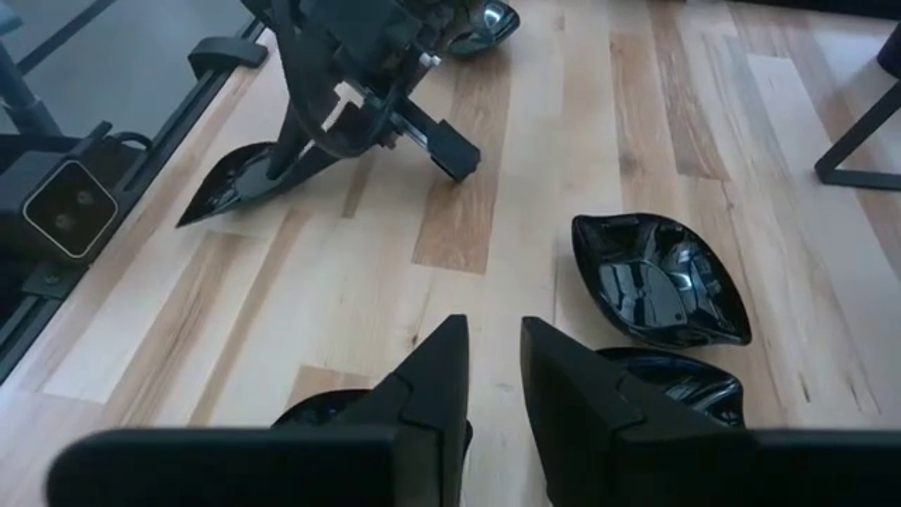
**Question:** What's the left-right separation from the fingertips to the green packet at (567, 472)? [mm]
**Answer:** This image doesn't seem to have a green packet in it.

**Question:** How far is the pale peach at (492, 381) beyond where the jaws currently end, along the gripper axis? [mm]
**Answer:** I can't tell, because I don't see any pale peach.

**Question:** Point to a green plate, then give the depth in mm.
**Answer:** There isn't a green plate in this view.

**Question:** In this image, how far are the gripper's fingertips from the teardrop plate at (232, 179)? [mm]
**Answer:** It's 252 mm.

